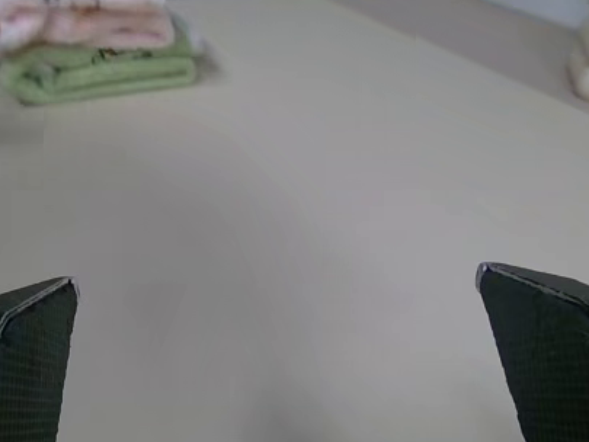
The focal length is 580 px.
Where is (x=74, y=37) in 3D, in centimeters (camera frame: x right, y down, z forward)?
(-16.8, -14.1, 43.2)

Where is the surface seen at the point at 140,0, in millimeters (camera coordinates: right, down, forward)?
(-115, -165, 430)

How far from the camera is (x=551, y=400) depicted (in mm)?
83

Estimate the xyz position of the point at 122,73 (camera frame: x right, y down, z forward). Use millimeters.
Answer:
(-138, -119, 459)

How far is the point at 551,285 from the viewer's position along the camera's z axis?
87mm

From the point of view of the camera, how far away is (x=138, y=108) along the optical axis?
1.470 feet

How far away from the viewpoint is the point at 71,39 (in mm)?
433

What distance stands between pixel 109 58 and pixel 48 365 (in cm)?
42.0

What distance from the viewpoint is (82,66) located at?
17.64 inches

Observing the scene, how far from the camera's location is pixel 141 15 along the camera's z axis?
0.451 m

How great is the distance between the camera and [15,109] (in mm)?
432

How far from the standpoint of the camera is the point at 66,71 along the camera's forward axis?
0.442 meters

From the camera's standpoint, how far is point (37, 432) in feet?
0.241
